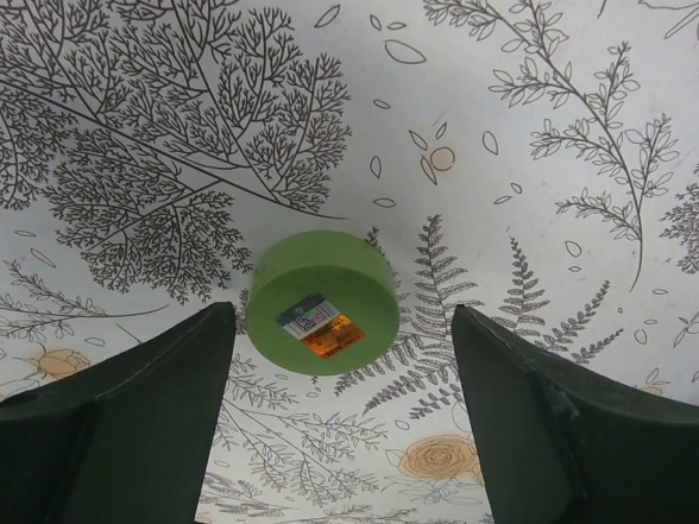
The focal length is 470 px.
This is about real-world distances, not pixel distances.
range the spot at (240, 296) to the spot at (661, 80) - 14.2 centimeters
the spot at (694, 74) ↔ the spot at (69, 425) distance - 16.2 centimeters
which nearer the spot at (69, 425) vs the spot at (214, 178) - The spot at (69, 425)
depth reading for the spot at (661, 80) - 12.4 centimeters
viewer distance to the spot at (244, 469) - 22.9 centimeters
estimated depth of the spot at (694, 74) - 12.4 centimeters
nearest pick (the spot at (182, 408), the spot at (240, 296)) - The spot at (182, 408)
